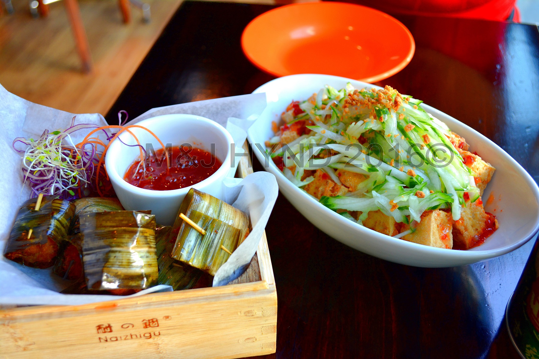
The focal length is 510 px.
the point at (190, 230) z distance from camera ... 28.7 cm
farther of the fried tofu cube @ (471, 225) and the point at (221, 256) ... the fried tofu cube @ (471, 225)
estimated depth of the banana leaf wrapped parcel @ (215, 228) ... 29.4 cm
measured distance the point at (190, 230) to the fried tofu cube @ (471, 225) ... 18.1 cm
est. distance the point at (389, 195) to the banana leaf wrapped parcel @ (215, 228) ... 11.8 cm
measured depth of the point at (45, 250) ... 28.8 cm
